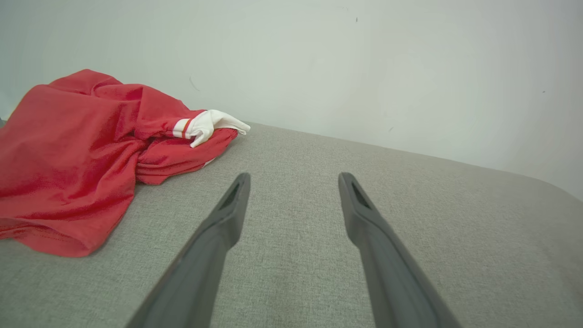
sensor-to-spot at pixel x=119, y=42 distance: 541 millimeters.
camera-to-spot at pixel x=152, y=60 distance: 559 millimeters.
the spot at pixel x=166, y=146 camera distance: 247 millimeters.
